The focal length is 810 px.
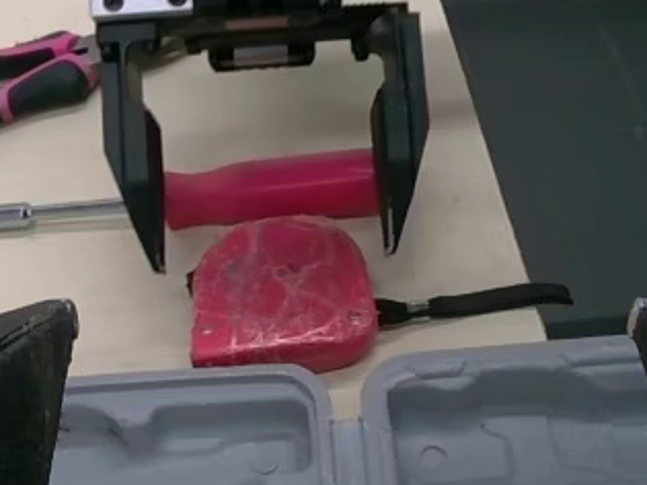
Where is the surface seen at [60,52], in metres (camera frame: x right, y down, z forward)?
(-0.121, -0.087, 0.365)

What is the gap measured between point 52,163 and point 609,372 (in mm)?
232

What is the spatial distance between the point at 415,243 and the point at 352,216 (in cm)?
2.5

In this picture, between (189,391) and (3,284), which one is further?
(3,284)

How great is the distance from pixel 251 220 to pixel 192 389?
0.244 feet

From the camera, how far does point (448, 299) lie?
0.835ft

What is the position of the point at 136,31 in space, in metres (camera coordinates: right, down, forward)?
(-0.053, -0.060, 0.227)

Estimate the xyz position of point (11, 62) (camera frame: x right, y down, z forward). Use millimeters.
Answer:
(-143, -82, 362)

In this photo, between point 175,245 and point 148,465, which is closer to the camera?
point 148,465

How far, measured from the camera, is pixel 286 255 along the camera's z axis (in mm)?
260

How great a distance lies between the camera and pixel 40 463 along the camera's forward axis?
0.09 m

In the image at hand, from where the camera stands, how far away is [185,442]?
22.5 cm

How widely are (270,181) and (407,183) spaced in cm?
6.5

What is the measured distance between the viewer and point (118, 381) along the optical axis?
9.13 inches

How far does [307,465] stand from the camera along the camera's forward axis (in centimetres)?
21.7

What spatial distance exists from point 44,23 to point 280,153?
0.18 m

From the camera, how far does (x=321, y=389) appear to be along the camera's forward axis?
22.4 centimetres

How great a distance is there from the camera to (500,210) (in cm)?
28.3

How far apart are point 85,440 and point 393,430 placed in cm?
8.8

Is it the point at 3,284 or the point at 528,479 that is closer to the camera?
the point at 528,479

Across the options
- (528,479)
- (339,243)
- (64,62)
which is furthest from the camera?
(64,62)

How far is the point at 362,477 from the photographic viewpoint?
207mm

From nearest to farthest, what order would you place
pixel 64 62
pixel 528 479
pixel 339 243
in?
pixel 528 479 < pixel 339 243 < pixel 64 62
